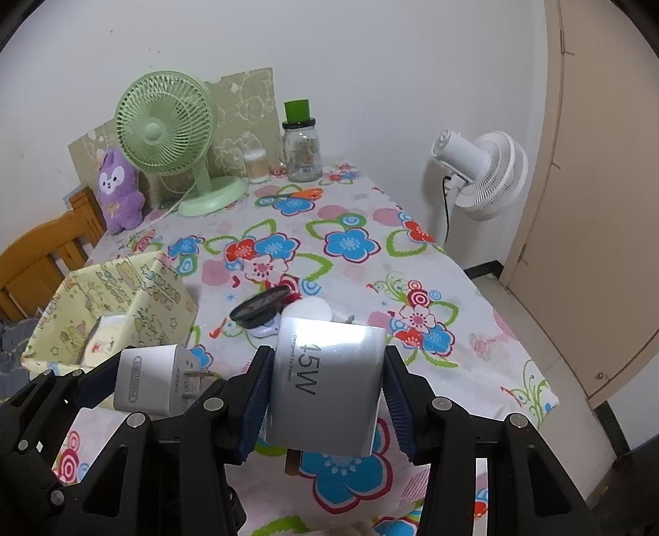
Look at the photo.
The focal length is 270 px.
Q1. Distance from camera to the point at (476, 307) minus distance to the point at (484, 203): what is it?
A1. -12.8 in

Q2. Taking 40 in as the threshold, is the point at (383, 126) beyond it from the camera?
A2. no

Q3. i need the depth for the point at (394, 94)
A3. 24.5 in

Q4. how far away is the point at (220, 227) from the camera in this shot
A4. 18.3 in

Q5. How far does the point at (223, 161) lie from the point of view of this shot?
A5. 24.4 in

